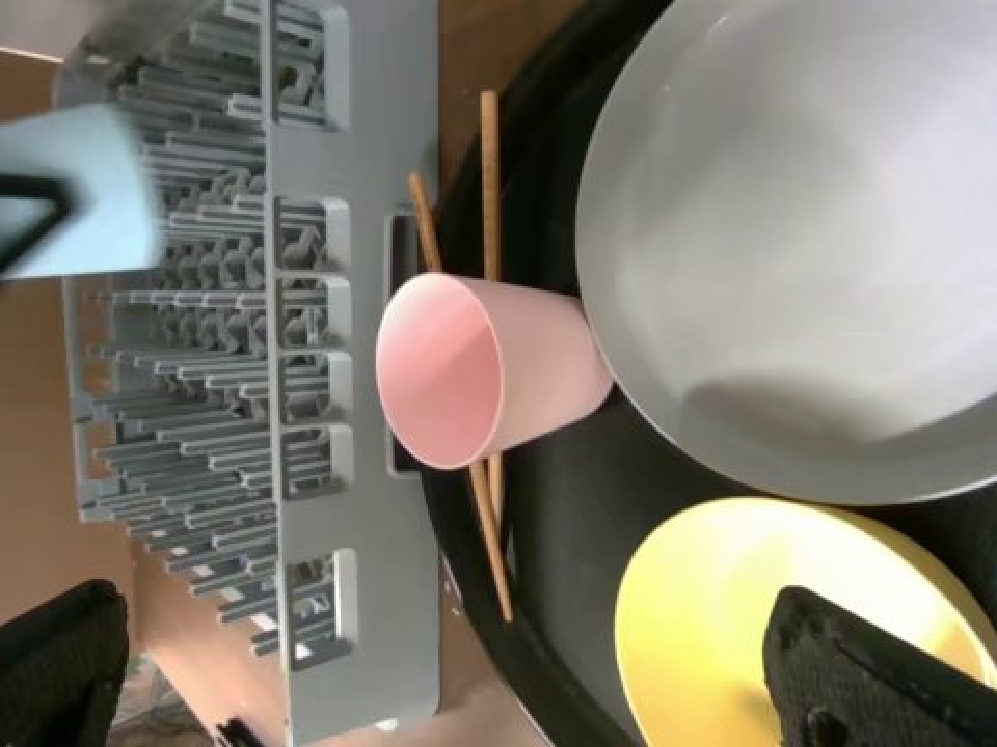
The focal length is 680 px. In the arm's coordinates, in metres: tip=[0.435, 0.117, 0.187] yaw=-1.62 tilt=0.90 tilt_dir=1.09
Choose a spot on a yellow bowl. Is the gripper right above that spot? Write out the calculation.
Yellow bowl: pixel (742, 548)
Going straight down, the gripper lands at: (884, 448)
Offset right in the picture ≈ -0.044 m
Offset up in the picture ≈ -0.044 m
Picture right, in the arm's axes = (cos(yaw), sin(yaw)) = (cos(-1.62), sin(-1.62)) = (-0.049, -0.999)
Picture up, in the arm's axes = (-sin(yaw), cos(yaw)) = (0.999, -0.049)
Move = offset right × picture right + offset up × picture up = -0.044 × (-0.049, -0.999) + (-0.044) × (0.999, -0.049) = (-0.042, 0.046) m
Target = tip + move = (0.435, 0.117) + (-0.042, 0.046) = (0.393, 0.163) m
Distance to move = √((-0.042)² + 0.046²) = 0.062 m
Lined up (within 0.02 m)? 0.062 ≥ 0.02, so no
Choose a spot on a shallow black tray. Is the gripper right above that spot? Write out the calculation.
Shallow black tray: pixel (603, 480)
Going straight down, the gripper lands at: (884, 448)
Offset right in the picture ≈ -0.113 m
Offset up in the picture ≈ -0.034 m
Picture right, in the arm's axes = (cos(yaw), sin(yaw)) = (cos(-1.62), sin(-1.62)) = (-0.049, -0.999)
Picture up, in the arm's axes = (-sin(yaw), cos(yaw)) = (0.999, -0.049)
Move = offset right × picture right + offset up × picture up = -0.113 × (-0.049, -0.999) + (-0.034) × (0.999, -0.049) = (-0.028, 0.115) m
Target = tip + move = (0.435, 0.117) + (-0.028, 0.115) = (0.407, 0.232) m
Distance to move = √((-0.028)² + 0.115²) = 0.118 m
Lined up (within 0.02 m)? 0.118 ≥ 0.02, so no
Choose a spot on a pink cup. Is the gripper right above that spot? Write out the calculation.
Pink cup: pixel (464, 372)
Going straight down, the gripper lands at: (884, 448)
Offset right in the picture ≈ -0.152 m
Offset up in the picture ≈ 0.017 m
Picture right, in the arm's axes = (cos(yaw), sin(yaw)) = (cos(-1.62), sin(-1.62)) = (-0.049, -0.999)
Picture up, in the arm's axes = (-sin(yaw), cos(yaw)) = (0.999, -0.049)
Move = offset right × picture right + offset up × picture up = -0.152 × (-0.049, -0.999) + 0.017 × (0.999, -0.049) = (0.024, 0.151) m
Target = tip + move = (0.435, 0.117) + (0.024, 0.151) = (0.459, 0.268) m
Distance to move = √(0.024² + 0.151²) = 0.153 m
Lined up (within 0.02 m)? 0.153 ≥ 0.02, so no
